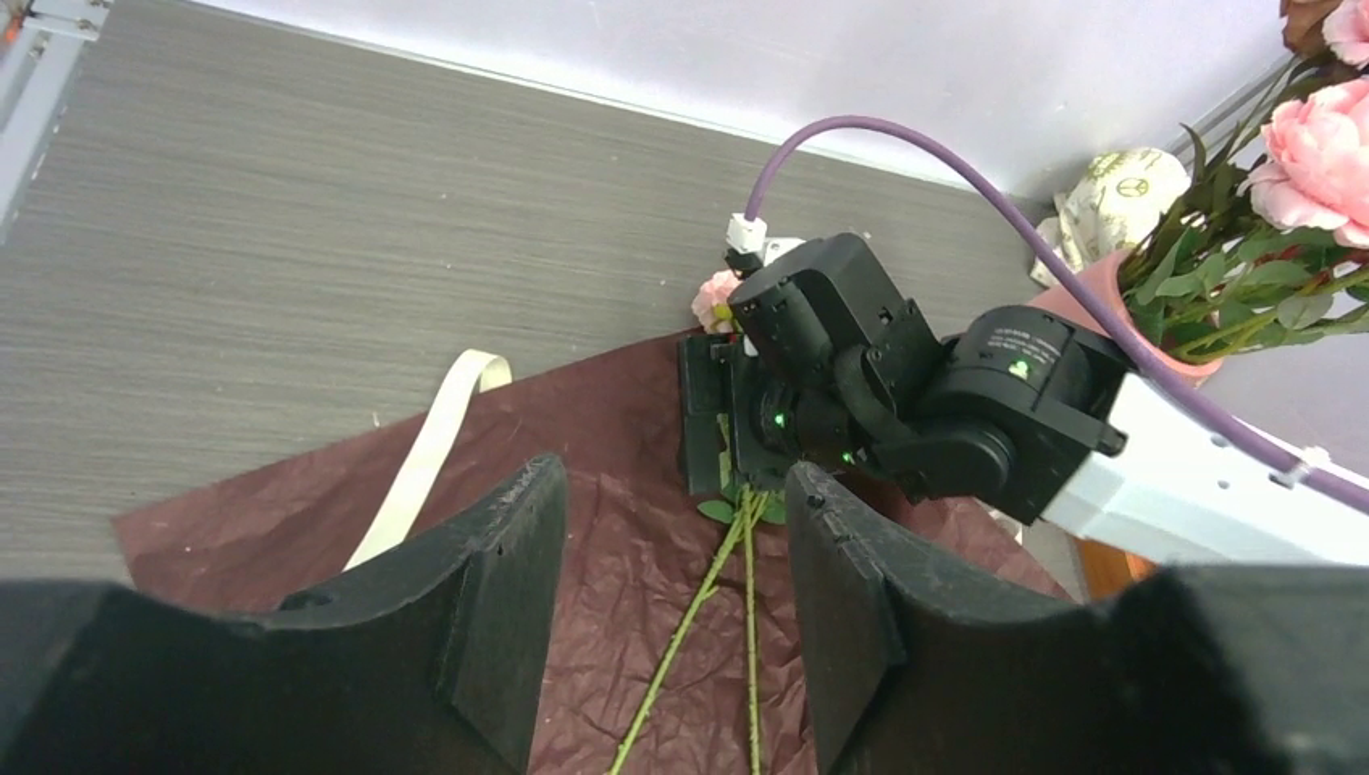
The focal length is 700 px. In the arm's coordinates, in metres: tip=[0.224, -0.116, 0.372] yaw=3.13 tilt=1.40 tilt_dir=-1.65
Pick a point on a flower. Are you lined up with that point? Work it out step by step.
Flower: at (1310, 186)
Spot straight below the gripper: (481, 681)
Error right in the image ≈ 0.277 m
Error up in the image ≈ 0.162 m
Image right, in the arm's axes = (cos(yaw), sin(yaw)) = (cos(3.13), sin(3.13)) = (-1.000, 0.012)
Image up, in the arm's axes = (-sin(yaw), cos(yaw)) = (-0.012, -1.000)
Move = error right · image right + error up · image up = 0.277 · (-1.000, 0.012) + 0.162 · (-0.012, -1.000) = (-0.279, -0.159) m
Target = tip + move = (0.224, -0.116) + (-0.279, -0.159) = (-0.055, -0.275) m
Length of the move = √((-0.279)² + (-0.159)²) = 0.321 m
Lined up (within 0.02 m)? 0.321 ≥ 0.02, so no
